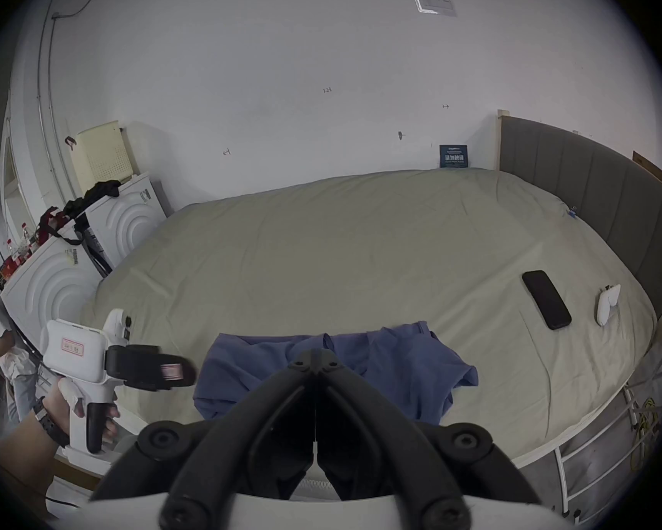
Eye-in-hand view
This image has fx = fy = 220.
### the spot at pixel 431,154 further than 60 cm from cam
Yep.

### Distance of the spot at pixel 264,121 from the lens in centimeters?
95.8

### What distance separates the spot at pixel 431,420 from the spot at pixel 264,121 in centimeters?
128.4

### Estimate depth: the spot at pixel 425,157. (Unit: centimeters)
102.6

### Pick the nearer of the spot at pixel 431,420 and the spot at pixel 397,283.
spot at pixel 431,420

